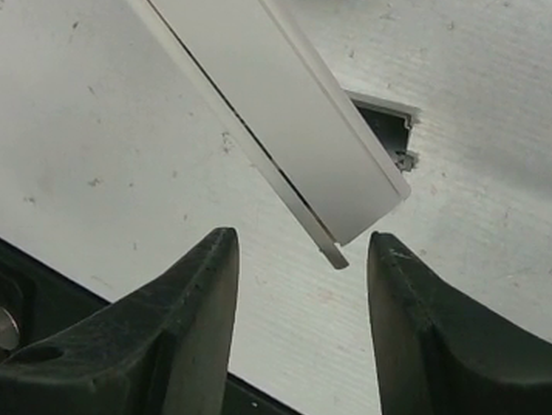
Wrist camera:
- What distance is the point at column 306, row 30 from the camera at? Reply in plain English.
- About 9.3 in.
- Tell which is farther away: the point at column 277, row 47 or the point at column 167, row 61. Reply in plain English.
- The point at column 167, row 61 is further away.
- Which object, the point at column 364, row 180 or the point at column 127, row 20, has more distance to the camera? Reply in plain English.
- Farther: the point at column 127, row 20
- how far the point at column 277, row 47 from the point at column 167, row 61
Reply in plain English.
- My estimate is 6.4 in.
- Check whether the distance from the camera to the point at column 189, row 90 is below 20 in. Yes or no?
- yes
- How far is the point at column 214, row 188 from me, looking through this camera? Reply in plain English.
- Its depth is about 11.2 in.
